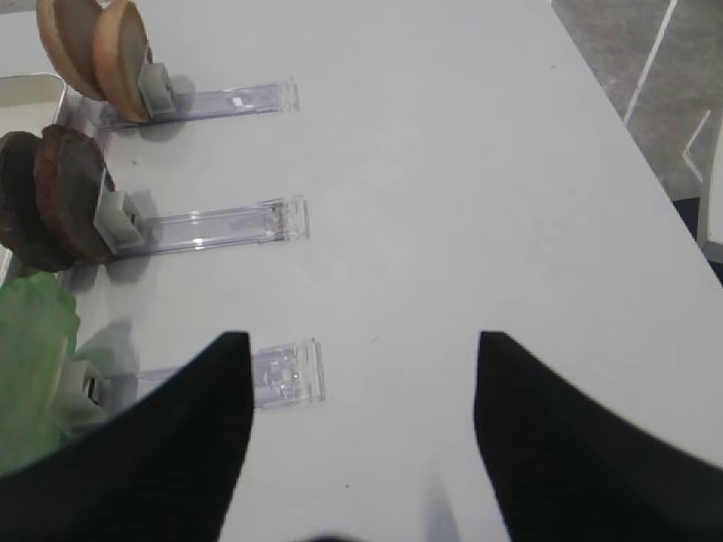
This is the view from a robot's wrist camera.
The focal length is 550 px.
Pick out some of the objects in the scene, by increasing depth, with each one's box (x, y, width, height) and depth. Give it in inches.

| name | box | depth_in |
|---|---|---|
| green toy lettuce | [0, 273, 79, 202] | 11.6 |
| brown toy patty | [0, 132, 75, 140] | 13.4 |
| clear plastic rail | [101, 339, 224, 78] | 13.5 |
| brown toy patty | [34, 125, 79, 138] | 13.6 |
| tan toy bun | [36, 0, 69, 100] | 16.4 |
| clear plastic rail | [117, 195, 193, 64] | 16.5 |
| tan toy bun | [93, 0, 58, 122] | 16.6 |
| clear plastic rail | [98, 78, 201, 53] | 19.9 |
| white tray | [0, 73, 69, 212] | 20.1 |

